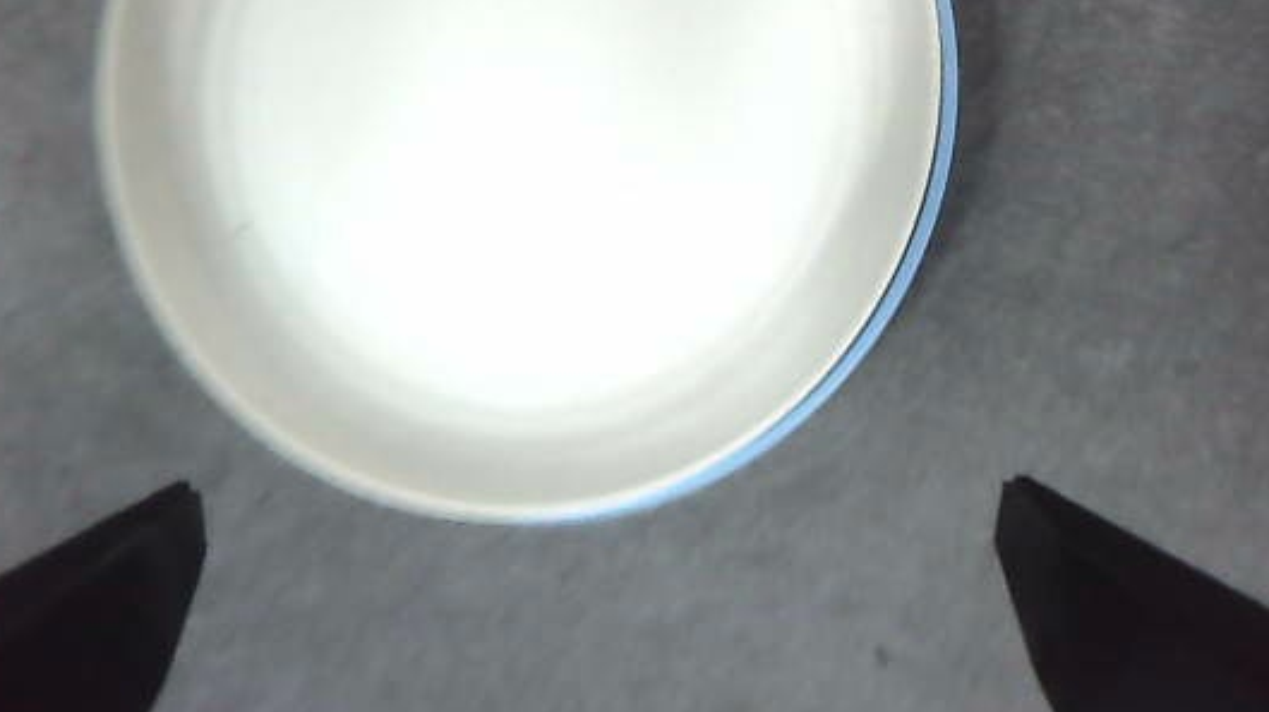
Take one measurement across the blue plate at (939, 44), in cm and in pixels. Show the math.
Actual span ≈ 22.3 cm
Edge pixels: (94, 104), (955, 104)
Span in the image = 955 - 94 = 861 px
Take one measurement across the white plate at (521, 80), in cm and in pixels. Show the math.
Actual span ≈ 22.3 cm
Edge pixels: (94, 103), (955, 103)
Span in the image = 955 - 94 = 861 px
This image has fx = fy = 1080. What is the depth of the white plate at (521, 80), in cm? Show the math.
Depth = focal length * actual span / span in the image = 1080 * 22.3 / 861 = 28.0 cm
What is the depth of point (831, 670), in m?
0.26
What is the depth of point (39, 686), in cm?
9.3
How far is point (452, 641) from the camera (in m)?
0.29
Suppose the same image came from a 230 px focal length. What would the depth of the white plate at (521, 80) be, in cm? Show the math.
Depth = focal length * actual span / span in the image = 230 * 22.3 / 861 = 6.0 cm
